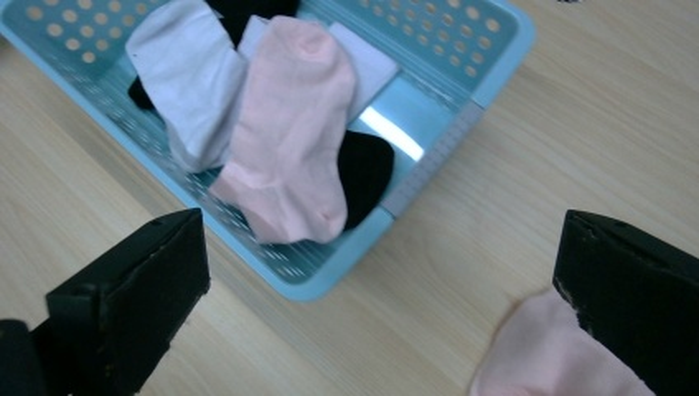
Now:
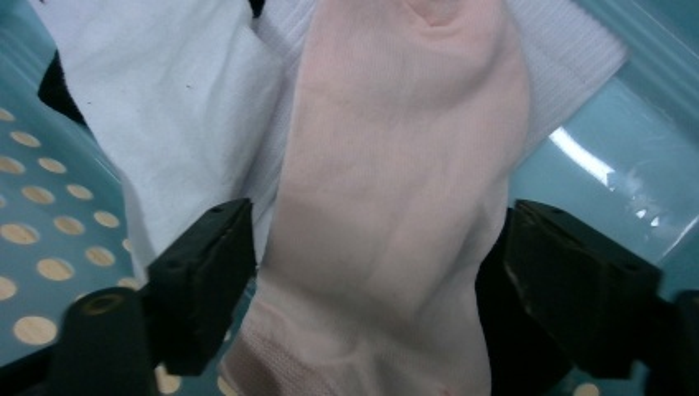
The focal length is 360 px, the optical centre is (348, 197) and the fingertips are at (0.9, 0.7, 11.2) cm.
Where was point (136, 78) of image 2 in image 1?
[178, 80]
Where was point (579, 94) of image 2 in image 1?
[380, 81]
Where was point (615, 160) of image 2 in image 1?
[402, 111]
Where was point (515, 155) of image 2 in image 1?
[346, 101]
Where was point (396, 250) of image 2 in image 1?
[291, 134]
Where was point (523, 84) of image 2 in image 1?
[351, 76]
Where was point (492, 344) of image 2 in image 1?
[346, 190]
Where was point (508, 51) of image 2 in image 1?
[343, 62]
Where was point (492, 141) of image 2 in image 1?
[336, 95]
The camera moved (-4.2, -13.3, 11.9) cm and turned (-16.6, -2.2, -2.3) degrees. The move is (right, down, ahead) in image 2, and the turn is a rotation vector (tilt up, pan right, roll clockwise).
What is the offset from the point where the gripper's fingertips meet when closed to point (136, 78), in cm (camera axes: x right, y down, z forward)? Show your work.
Match in image 1: (178, 80)
Lens distortion: small
With the camera's turn undone = (178, 80) rotated by (16.6, 2.2, 2.3) degrees = (177, -56)
Disparity in y = -56 − 78 = -134 px
Pixels from centre = -56 − 197 = -253 px
Depth = (focal length × move down − pixels from centre × move ahead) / disparity = (360 × (-13.3) − (-253) × 11.9) / (-134) = (-4788 − (-3010.7)) / (-134) = -1777.3 / (-134) = 13.3 cm
Right of the camera ≈ -8.0 cm
Down from the camera ≈ -4.5 cm
Offset = (right, down, depth) − fingertips = (-8.0, -4.5, 13.3) − (0.9, 0.7, 11.2) = (-8.9, -5.2, 2.1) cm
Would the fingertips close on that exact spot? no
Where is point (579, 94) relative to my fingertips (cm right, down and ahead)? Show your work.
Match in image 1: (380, 81)
Lens distortion: small
With the camera's turn undone = (380, 81) rotated by (16.6, 2.2, 2.3) degrees = (408, -49)
Disparity in x = 408 − 579 = -171 px
Pixels from centre = 408 − 348 = 60 px
Depth = (focal length × move right − pixels from centre × move ahead) / disparity = (360 × (-4.2) − 60 × 11.9) / (-171) = (-1512 − 714) / (-171) = -2226 / (-171) = 13.0 cm
Right of the camera = (x − centre x) × depth / focal length = (579 − 348) × 13.0 / 360 = 8.3 cm
Down from the camera = (y − centre y) × depth / focal length = (94 − 197) × 13.0 / 360 = -3.7 cm
Offset = (right, down, depth) − fingertips = (8.3, -3.7, 13.0) − (0.9, 0.7, 11.2) = (7.4, -4.4, 1.8) cm
Would the fingertips close on that exact spot? no
